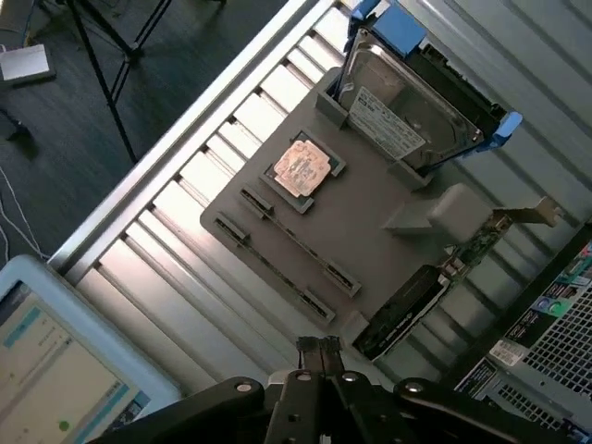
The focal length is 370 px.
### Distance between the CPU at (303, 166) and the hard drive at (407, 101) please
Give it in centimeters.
about 12.9 centimeters

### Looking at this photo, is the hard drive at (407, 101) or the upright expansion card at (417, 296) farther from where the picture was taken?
the upright expansion card

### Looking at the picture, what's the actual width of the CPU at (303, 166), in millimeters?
about 44 millimeters

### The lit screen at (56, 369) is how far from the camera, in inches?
about 13.0 inches

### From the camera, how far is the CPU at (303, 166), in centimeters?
about 34.3 centimeters

